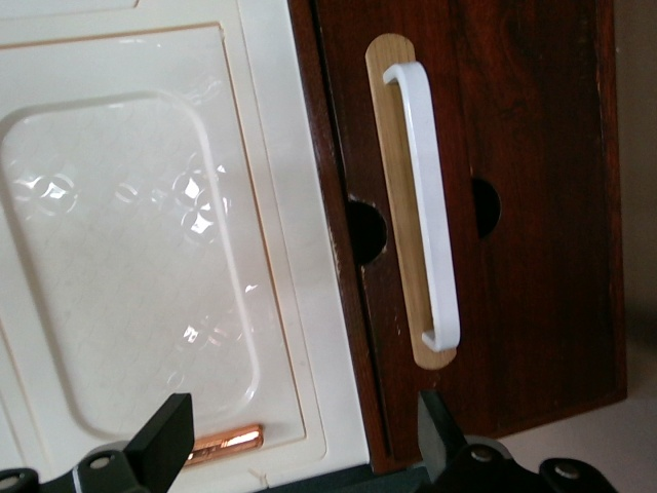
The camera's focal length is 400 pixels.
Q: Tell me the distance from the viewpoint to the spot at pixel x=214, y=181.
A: ~23.8 cm
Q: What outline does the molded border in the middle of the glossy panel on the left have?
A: A rounded rectangle
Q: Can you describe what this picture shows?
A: A glossy white cabinet-like panel with a copper-colored handle sits beside a dark brown wooden piece that has a white handle on a light wood strip, with black gripper parts along the bottom edge.
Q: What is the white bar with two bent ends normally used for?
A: It is a handle, used for pulling something open.
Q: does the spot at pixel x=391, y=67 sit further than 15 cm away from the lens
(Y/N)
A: Y
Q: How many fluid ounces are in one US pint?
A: There are 16 US fluid ounces in one US pint.
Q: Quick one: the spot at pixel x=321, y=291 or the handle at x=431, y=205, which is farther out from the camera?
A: the spot at pixel x=321, y=291
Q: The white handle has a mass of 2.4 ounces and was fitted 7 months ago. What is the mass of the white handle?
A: The white handle has a mass of 2.4 ounces.
